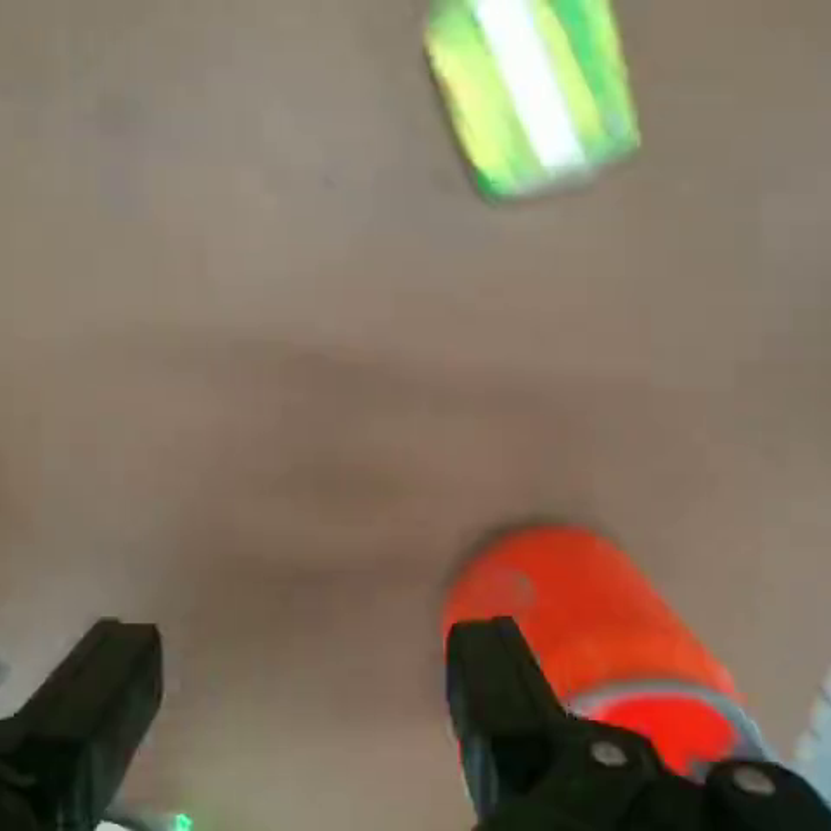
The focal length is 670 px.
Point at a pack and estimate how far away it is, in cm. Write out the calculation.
Pixel: (532, 96)
Edge pixels: (445, 107), (625, 68)
Apparent size = √((625 - 445)² + (107 - 68)²) = 184 px
Actual size ≈ 11.9 cm
Distance = focal length × actual size / apparent size = 670 × 11.9 / 184 = 43.3 cm
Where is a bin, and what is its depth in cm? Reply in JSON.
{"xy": [592, 643], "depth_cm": 41.2}
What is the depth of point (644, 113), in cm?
48.9
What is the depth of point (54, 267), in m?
0.508
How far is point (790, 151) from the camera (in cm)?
49.9
